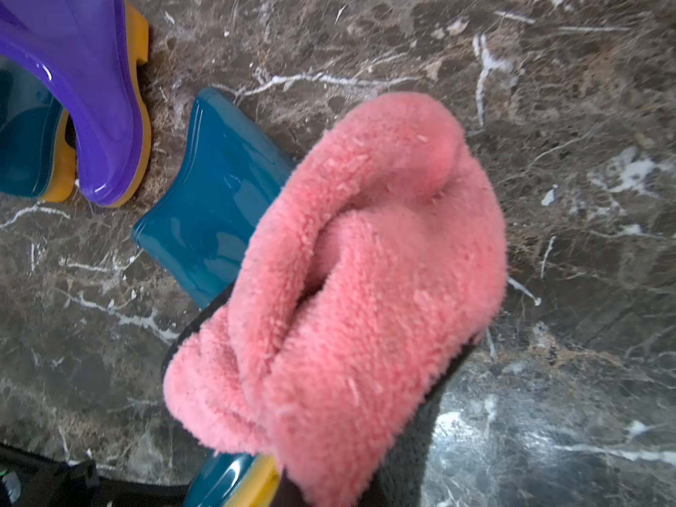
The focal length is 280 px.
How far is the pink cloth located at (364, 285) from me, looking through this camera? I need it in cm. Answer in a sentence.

It's 7cm away.

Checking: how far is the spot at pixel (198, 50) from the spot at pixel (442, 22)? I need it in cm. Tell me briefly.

Looks like 27cm.

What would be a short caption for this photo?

Pink cloth and shiny boots on marble

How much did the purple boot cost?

Can't tell from the photo

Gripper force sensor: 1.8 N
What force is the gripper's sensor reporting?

The gripper force sensor reads 1.8 N.

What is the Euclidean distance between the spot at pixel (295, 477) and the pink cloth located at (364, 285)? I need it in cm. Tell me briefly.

Approximately 4cm.

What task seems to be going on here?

It looks like the boots are being wiped or handled with a fluffy cloth.

